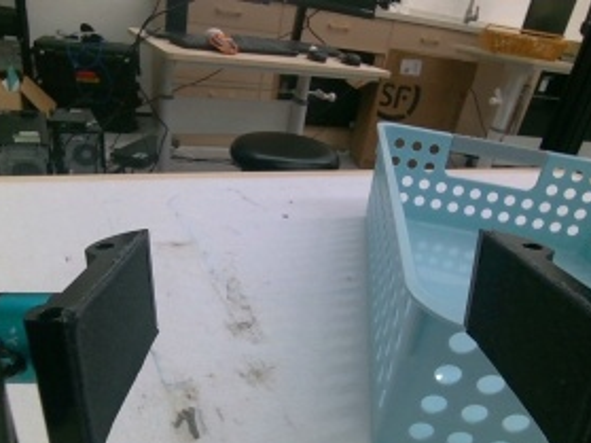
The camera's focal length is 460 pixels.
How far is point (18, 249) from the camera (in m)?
0.30
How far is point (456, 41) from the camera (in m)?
2.71
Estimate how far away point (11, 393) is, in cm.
20.0
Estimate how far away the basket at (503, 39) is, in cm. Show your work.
Physical span ≈ 36.4 cm
Edges: (481, 36), (564, 49)
Apparent span = sqrt((564 - 481)^2 + (49 - 36)^2) = 84 px
Depth = focal length * physical span / apparent span = 460 * 36.4 / 84 = 199.3 cm
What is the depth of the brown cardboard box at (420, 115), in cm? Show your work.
Physical span ≈ 56.0 cm
Edges: (363, 101), (456, 124)
Apparent span = sqrt((456 - 363)^2 + (124 - 101)^2) = 96 px
Depth = focal length * physical span / apparent span = 460 * 56.0 / 96 = 268.3 cm
